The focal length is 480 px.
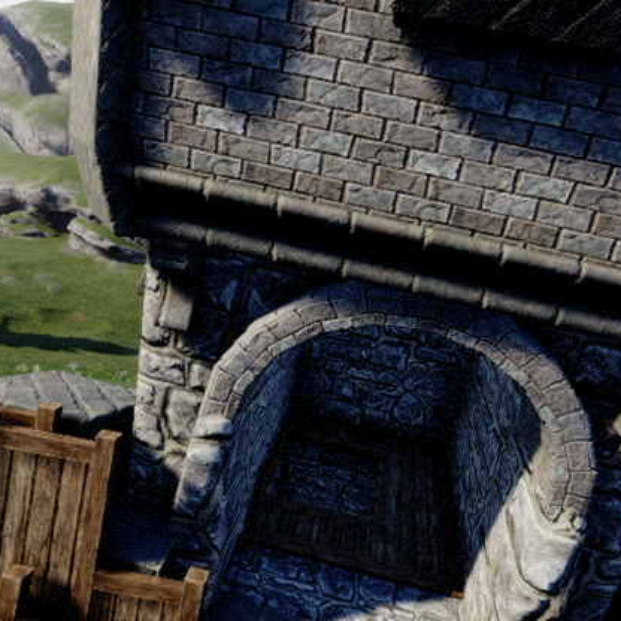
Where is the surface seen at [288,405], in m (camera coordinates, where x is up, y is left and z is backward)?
(-1.69, 0.35, -8.77)

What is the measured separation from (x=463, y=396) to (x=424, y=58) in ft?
20.8

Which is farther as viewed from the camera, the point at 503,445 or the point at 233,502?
the point at 503,445

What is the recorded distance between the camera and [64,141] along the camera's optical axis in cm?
7298

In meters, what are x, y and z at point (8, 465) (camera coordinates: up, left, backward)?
(-1.28, 2.51, -4.31)

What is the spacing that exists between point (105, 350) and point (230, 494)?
35820 mm

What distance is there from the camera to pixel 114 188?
356cm

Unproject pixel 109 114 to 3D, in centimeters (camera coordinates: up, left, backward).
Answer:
(136, 137, -335)

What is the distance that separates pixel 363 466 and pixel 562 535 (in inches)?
213

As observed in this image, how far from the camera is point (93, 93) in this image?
129 inches

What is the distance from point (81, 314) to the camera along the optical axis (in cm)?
4414

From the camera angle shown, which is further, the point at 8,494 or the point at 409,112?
the point at 8,494

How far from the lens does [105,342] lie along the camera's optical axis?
39.1 m

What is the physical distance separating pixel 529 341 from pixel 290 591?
408 centimetres

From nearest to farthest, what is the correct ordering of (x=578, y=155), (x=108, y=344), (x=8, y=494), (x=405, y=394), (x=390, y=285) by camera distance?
(x=578, y=155)
(x=390, y=285)
(x=8, y=494)
(x=405, y=394)
(x=108, y=344)

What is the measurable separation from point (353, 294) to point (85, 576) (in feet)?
10.9

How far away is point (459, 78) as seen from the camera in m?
2.91

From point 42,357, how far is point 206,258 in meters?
34.1

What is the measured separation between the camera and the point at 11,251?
5065cm

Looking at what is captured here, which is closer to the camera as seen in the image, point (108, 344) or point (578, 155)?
point (578, 155)

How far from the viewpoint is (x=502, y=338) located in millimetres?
3601

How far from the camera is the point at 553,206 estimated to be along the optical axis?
3031 millimetres

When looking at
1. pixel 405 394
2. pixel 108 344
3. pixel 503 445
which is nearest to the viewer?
pixel 503 445
